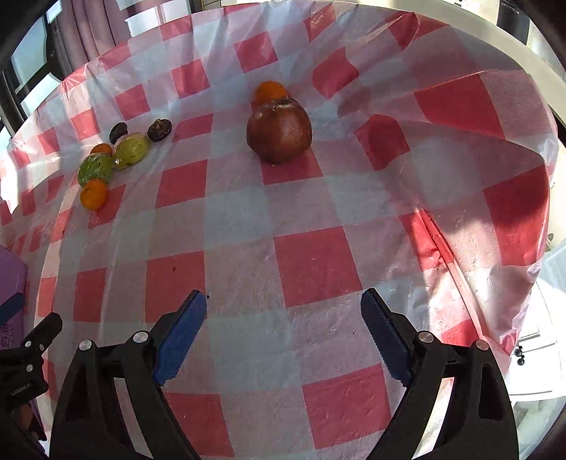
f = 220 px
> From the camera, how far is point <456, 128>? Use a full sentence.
From the lens, point <456, 128> is about 0.101 m away.
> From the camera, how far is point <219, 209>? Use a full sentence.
From the lens, point <219, 209> is about 0.186 m away.
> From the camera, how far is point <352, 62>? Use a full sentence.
From the lens, point <352, 62> is about 0.158 m away.
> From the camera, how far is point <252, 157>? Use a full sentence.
From the lens, point <252, 157> is about 0.217 m away.
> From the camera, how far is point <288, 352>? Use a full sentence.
From the lens, point <288, 352> is about 0.130 m away.
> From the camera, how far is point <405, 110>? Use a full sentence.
From the lens, point <405, 110> is about 0.137 m away.
